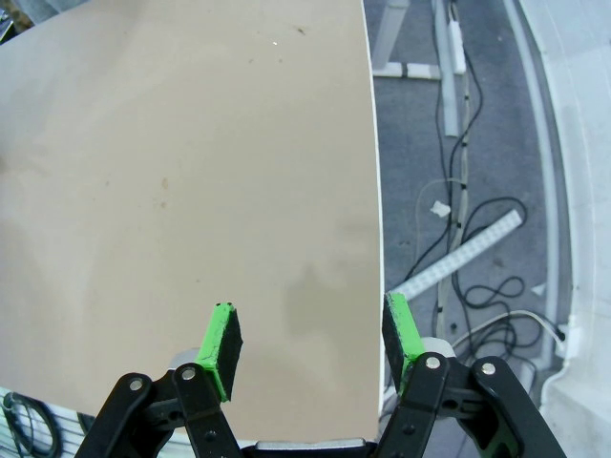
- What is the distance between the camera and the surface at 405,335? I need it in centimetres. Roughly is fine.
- The surface at 405,335 lies at roughly 11 centimetres from the camera.
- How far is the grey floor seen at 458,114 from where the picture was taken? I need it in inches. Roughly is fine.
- The grey floor seen at 458,114 appears at a camera distance of 47 inches.
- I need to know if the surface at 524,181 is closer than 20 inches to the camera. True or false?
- False
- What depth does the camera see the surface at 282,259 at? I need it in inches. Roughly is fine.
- From the lens, the surface at 282,259 is about 13 inches away.
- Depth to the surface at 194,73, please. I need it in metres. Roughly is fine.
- The surface at 194,73 sits 0.35 metres from the camera.
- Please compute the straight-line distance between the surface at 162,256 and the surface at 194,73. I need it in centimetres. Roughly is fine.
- The surface at 194,73 lies at a distance from the surface at 162,256 of about 21 centimetres.
